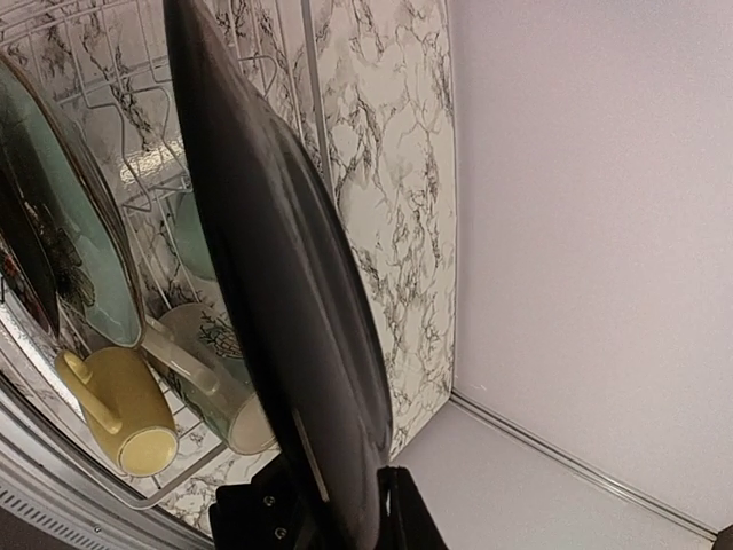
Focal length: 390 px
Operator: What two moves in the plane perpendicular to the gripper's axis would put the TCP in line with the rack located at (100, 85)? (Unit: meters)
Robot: You'd move 0.224 m to the left and 0.136 m up.
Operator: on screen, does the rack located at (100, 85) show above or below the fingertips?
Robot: In the shot, the rack located at (100, 85) is above the fingertips.
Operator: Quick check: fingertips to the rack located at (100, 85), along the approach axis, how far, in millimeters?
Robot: 213 mm in the pointing direction.
